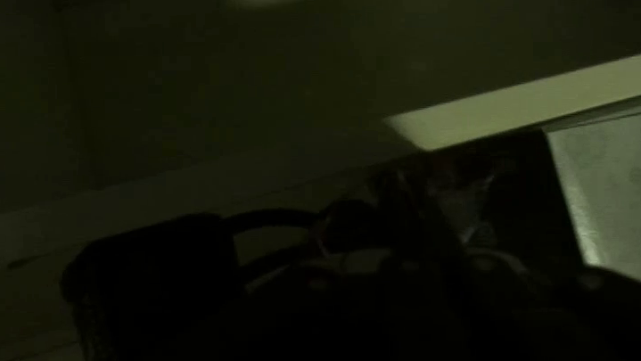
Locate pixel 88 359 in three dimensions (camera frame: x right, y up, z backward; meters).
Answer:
(-0.063, -0.048, -0.177)

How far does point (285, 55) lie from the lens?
1.905 ft

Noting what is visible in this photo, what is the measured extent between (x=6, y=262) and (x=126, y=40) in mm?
416

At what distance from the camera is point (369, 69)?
59.8 centimetres

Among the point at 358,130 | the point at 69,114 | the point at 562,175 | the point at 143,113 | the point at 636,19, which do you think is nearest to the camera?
the point at 358,130

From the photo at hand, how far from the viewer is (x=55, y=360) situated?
448mm

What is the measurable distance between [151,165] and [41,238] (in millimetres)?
383

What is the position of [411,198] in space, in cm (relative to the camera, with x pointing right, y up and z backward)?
(2.2, -0.4, -16.3)

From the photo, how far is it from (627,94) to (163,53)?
422mm

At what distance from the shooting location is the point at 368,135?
0.616 feet

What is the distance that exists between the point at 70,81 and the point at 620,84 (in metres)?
0.416

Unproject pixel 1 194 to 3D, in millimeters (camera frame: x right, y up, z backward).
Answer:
(-88, -4, -177)

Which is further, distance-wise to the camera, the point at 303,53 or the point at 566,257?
the point at 303,53

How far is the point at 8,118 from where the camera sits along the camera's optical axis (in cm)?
21.5

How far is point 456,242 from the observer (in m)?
0.143

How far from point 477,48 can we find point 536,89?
1.453ft

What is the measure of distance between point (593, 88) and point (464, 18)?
441mm

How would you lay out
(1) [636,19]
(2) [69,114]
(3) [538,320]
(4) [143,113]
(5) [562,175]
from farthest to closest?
(1) [636,19]
(4) [143,113]
(2) [69,114]
(5) [562,175]
(3) [538,320]

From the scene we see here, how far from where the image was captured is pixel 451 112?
0.640 ft

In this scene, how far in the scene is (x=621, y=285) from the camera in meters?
0.122

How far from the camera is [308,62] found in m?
0.585

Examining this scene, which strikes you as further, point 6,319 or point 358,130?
point 6,319

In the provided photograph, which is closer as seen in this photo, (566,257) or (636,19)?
(566,257)
